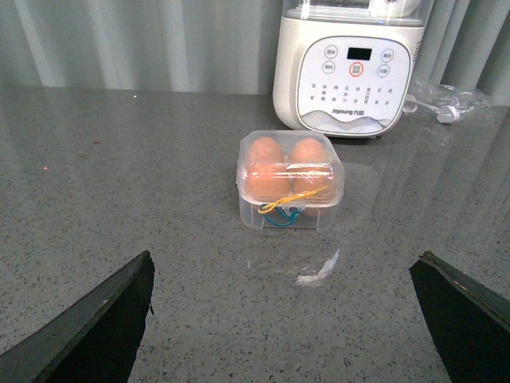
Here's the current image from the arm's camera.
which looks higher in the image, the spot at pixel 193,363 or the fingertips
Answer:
The fingertips
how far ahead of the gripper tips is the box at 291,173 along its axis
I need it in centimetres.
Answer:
18.3 cm
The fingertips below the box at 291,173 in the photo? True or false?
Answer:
True
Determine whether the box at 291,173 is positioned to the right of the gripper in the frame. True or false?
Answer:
True
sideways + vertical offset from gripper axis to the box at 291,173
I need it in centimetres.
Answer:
Right 2.5 cm; down 5.7 cm
